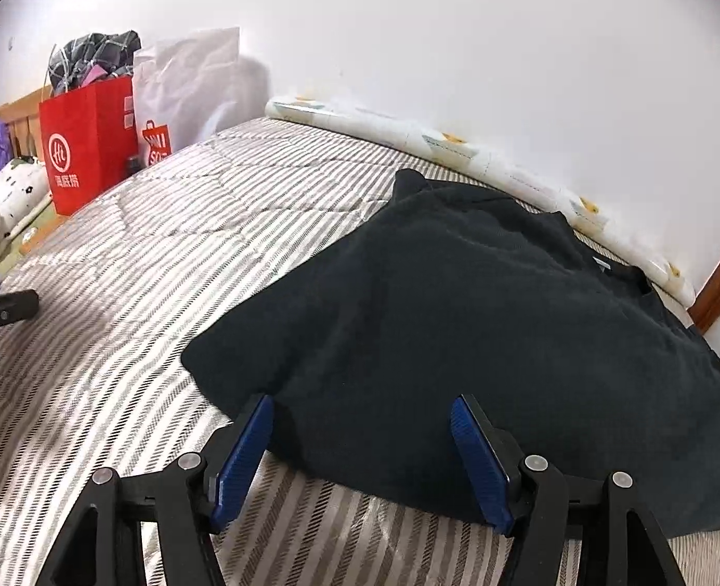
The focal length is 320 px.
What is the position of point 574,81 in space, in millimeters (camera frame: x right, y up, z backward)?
(359, 363, -361)

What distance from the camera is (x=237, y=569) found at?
68 millimetres

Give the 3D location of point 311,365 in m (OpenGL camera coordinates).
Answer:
(-0.019, -0.029, -0.125)

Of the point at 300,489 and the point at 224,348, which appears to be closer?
the point at 300,489

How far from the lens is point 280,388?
0.118 meters

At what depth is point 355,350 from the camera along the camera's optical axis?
0.132 meters

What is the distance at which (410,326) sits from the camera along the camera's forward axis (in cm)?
14.4

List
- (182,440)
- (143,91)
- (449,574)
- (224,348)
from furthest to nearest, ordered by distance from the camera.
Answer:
(143,91) → (224,348) → (182,440) → (449,574)

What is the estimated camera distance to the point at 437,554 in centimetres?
8.4

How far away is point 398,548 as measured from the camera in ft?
0.277

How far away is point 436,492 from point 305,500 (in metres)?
0.048

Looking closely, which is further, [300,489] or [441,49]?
[441,49]

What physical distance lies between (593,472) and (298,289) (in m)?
0.166

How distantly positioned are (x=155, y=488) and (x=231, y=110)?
556mm

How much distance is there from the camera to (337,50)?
1.394 ft

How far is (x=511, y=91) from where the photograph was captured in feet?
1.337

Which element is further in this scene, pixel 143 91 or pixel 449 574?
pixel 143 91

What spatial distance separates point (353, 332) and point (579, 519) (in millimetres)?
111

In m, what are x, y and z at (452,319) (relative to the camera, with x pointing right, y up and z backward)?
(0.045, -0.012, -0.150)

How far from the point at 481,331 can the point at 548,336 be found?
44 millimetres

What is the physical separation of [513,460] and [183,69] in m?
0.584

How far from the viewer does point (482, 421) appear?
0.295 ft

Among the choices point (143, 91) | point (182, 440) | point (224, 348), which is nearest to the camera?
point (182, 440)
